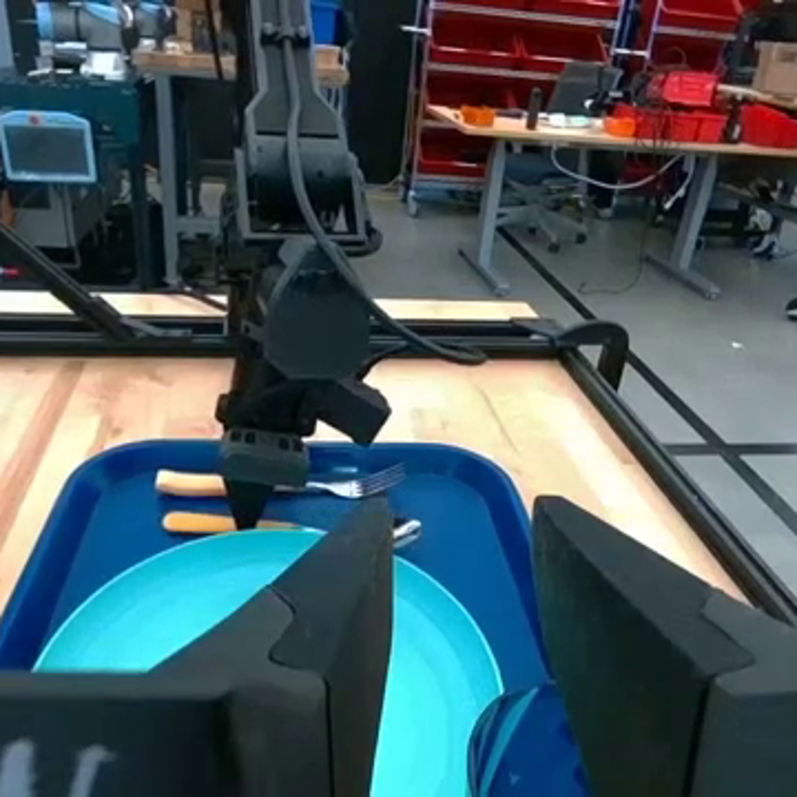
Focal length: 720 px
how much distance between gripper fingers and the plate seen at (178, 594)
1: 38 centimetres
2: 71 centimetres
1
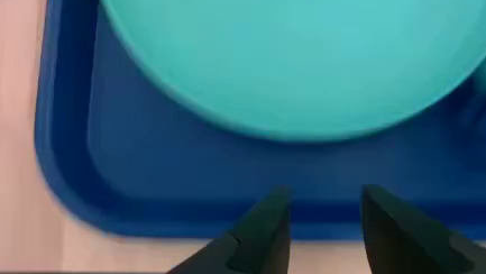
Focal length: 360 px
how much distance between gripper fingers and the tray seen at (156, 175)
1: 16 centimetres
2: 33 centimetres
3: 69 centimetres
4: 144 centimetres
1
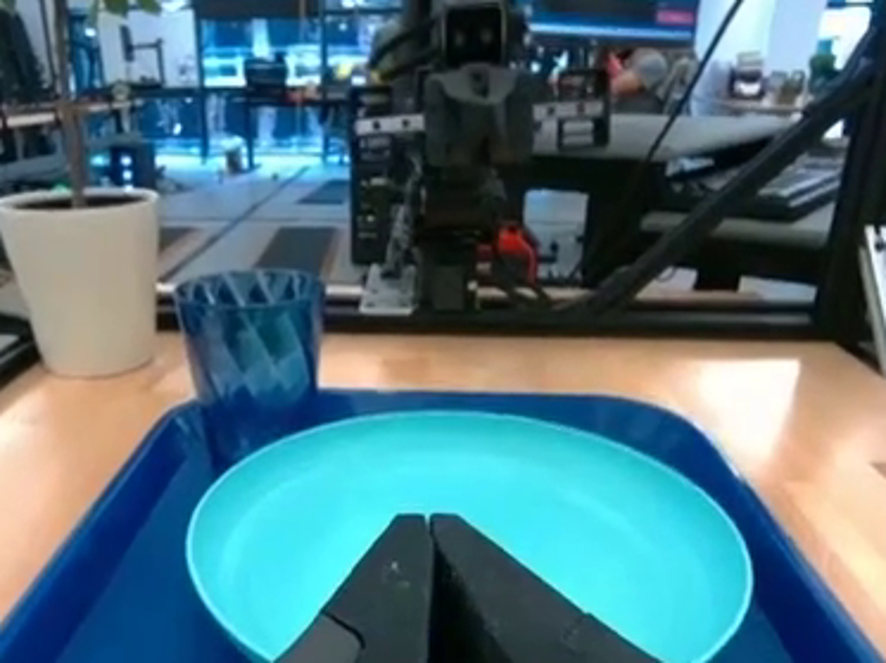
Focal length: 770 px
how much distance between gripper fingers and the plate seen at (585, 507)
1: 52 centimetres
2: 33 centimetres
2
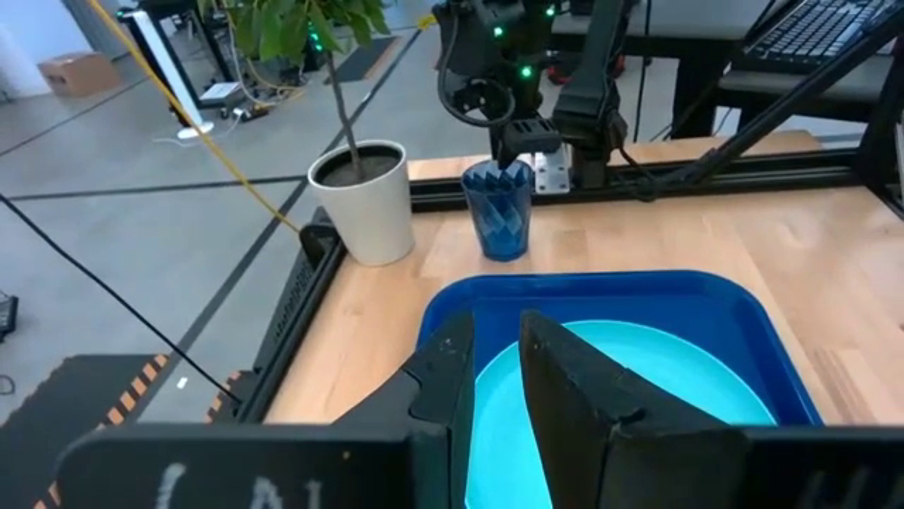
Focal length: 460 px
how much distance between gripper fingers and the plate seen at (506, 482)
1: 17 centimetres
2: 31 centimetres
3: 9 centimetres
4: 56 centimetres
2
